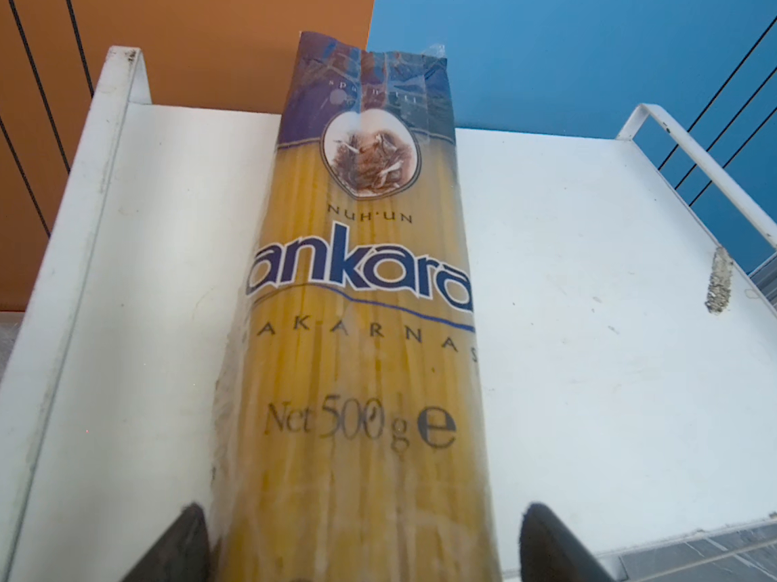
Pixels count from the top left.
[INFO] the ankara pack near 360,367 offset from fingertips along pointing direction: 0.031 meters
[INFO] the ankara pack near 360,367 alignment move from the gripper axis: 0.001 meters to the left, 0.017 meters up
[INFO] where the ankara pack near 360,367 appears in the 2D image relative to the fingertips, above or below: above
